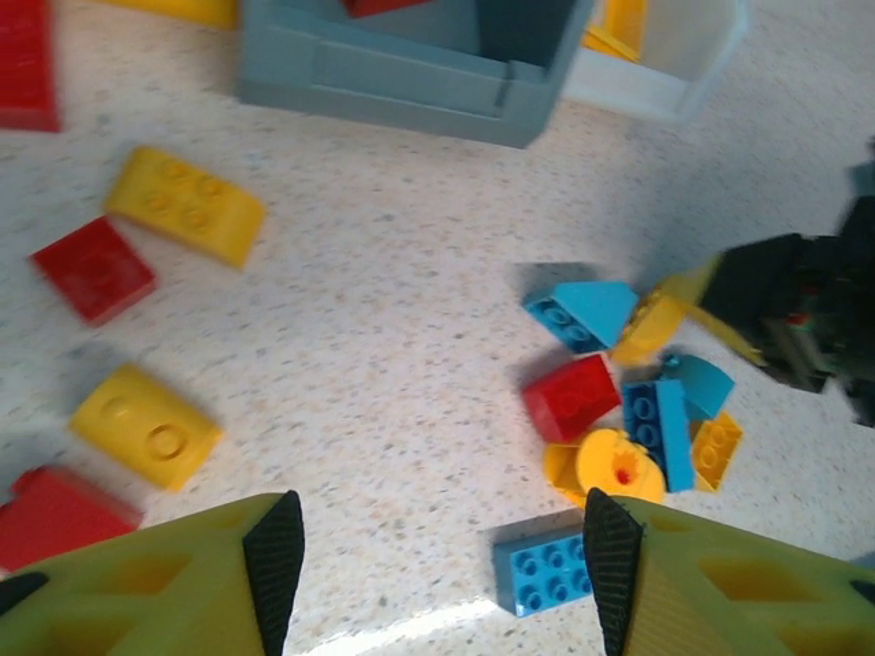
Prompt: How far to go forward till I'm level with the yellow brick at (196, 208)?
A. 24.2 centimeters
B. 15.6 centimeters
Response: B

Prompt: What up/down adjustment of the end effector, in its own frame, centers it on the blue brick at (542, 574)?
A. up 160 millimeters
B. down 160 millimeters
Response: B

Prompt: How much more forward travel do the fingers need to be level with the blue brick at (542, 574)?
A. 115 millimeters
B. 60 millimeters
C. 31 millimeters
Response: A

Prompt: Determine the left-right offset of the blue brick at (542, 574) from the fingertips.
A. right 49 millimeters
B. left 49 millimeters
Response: A

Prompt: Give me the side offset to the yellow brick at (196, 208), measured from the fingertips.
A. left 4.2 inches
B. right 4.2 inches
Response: A

